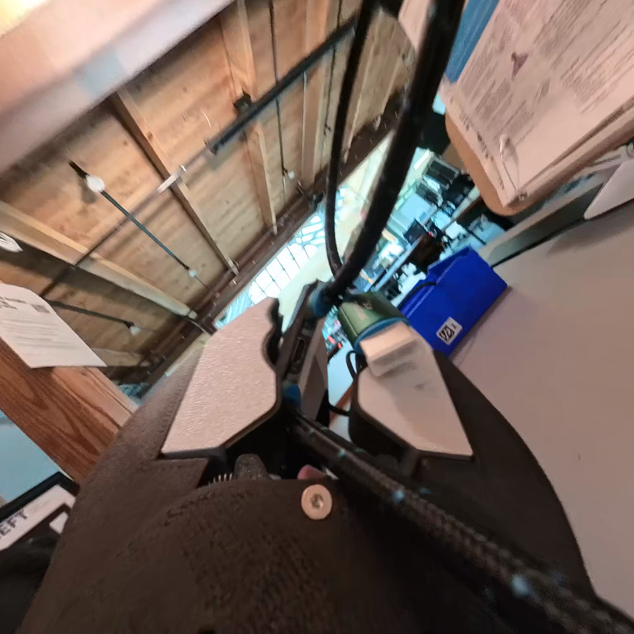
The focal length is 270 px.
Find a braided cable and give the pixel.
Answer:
(411, 497)

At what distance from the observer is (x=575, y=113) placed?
310 millimetres

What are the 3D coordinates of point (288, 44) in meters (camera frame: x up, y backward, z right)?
(3.229, -3.147, -0.338)

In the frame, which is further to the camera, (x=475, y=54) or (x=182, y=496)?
(x=475, y=54)

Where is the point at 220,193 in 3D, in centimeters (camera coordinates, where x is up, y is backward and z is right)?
(184.2, -395.1, -143.4)

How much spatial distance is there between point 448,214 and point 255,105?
8.671 ft

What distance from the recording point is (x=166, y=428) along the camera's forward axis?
67 mm

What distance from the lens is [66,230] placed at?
8.357 feet

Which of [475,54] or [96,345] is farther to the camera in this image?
[96,345]

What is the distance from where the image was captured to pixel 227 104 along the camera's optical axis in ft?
9.93

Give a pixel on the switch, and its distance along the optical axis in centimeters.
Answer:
[305, 363], 15.7 centimeters

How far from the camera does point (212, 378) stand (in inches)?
3.19

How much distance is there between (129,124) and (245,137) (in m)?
1.64

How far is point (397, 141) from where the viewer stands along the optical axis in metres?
0.07

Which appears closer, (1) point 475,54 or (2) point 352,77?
(2) point 352,77

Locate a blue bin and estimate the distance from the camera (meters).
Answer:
[452, 308], 0.476 meters

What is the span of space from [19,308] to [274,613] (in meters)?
1.30

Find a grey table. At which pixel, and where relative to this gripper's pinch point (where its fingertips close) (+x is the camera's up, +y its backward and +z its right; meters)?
(548, 377), offset (-0.068, -0.118, 0.229)

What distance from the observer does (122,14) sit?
1342mm

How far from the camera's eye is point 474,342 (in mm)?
439

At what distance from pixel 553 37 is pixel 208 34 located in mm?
3290
